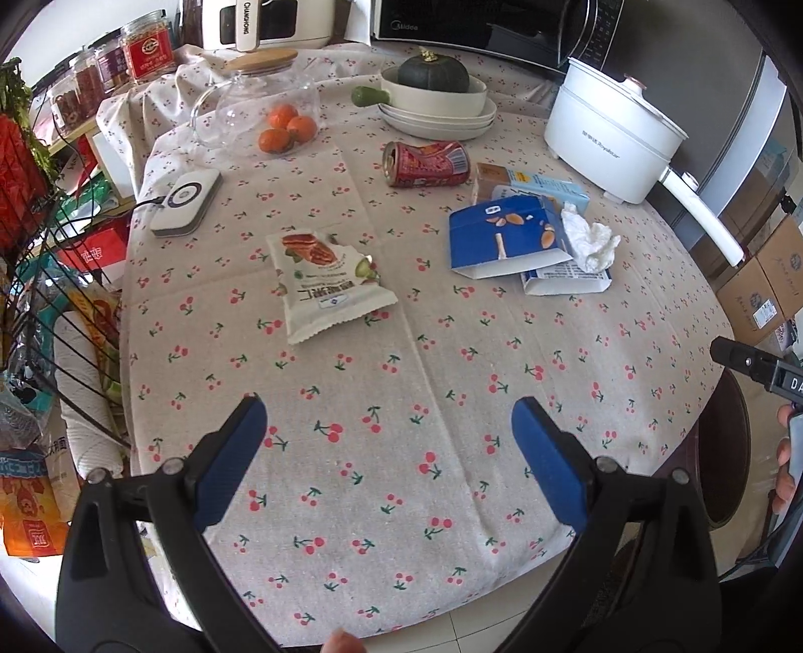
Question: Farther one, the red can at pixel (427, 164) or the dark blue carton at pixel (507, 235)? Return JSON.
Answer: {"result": "red can"}

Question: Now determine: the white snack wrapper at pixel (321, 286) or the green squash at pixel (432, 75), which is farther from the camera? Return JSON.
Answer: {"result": "green squash"}

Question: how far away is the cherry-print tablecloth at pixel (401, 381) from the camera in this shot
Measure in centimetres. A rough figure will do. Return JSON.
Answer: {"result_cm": 20}

